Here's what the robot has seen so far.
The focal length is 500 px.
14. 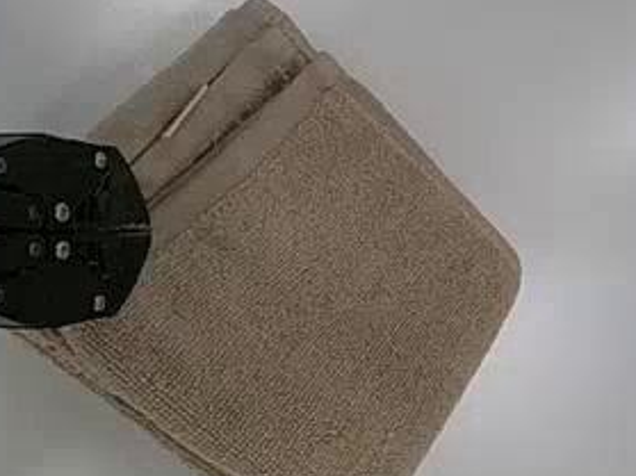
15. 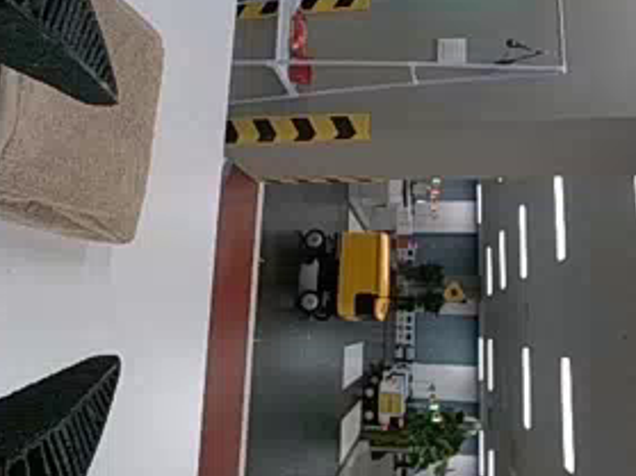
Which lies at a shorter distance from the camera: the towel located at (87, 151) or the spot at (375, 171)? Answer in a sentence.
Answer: The towel located at (87, 151) is in front.
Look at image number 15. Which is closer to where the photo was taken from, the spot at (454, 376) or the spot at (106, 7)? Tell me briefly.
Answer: The spot at (106, 7).
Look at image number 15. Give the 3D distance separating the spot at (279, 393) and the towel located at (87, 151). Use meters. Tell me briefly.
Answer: Straight line: 3.566 metres.
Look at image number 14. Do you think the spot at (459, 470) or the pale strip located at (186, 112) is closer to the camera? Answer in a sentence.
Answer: The pale strip located at (186, 112) sits closer.
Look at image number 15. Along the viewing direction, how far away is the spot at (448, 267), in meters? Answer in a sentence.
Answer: The camera is 11.784 metres from the spot at (448, 267).
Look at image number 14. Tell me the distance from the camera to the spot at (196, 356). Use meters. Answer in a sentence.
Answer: It's roughly 0.203 metres from the lens.
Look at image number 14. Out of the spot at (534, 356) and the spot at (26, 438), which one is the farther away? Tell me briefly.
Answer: The spot at (534, 356), by depth.
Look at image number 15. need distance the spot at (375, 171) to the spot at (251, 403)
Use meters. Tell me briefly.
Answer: approx 1.634 metres
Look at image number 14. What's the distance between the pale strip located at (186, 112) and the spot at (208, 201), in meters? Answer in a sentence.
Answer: I'd say 0.039 metres.
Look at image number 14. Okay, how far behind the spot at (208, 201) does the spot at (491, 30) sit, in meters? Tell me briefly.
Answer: Looks like 0.121 metres.
